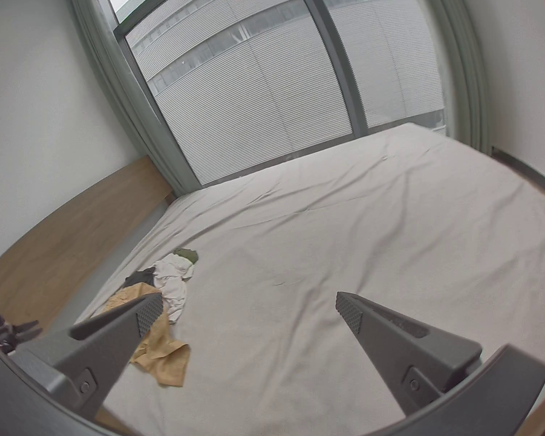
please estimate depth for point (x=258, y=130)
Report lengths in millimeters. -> Roughly 1311 mm from the viewpoint.
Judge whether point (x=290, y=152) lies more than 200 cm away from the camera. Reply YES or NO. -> NO
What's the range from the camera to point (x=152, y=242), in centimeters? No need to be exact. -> Somewhere near 99 cm.
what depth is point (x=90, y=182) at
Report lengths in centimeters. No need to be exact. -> 86 cm.
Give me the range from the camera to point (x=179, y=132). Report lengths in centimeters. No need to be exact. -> 134 cm or so.
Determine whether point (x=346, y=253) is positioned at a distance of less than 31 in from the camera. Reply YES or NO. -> YES
